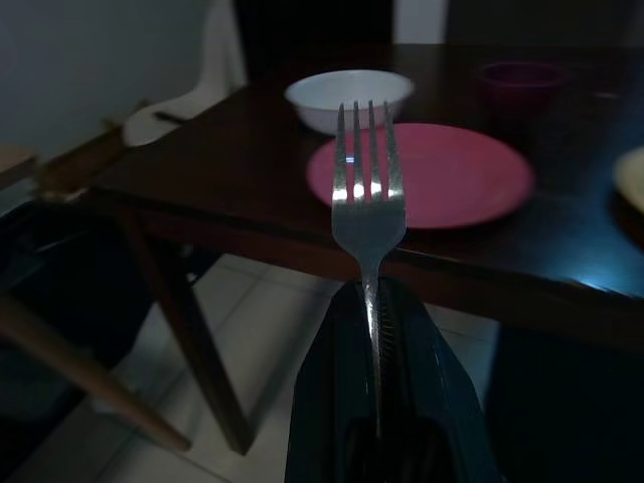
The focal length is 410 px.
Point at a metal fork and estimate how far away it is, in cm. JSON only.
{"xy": [369, 226], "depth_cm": 11.7}
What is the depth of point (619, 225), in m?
0.308
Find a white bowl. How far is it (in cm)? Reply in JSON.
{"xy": [316, 96], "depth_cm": 54.9}
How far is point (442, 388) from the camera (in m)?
0.069
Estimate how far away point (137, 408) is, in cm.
74.6
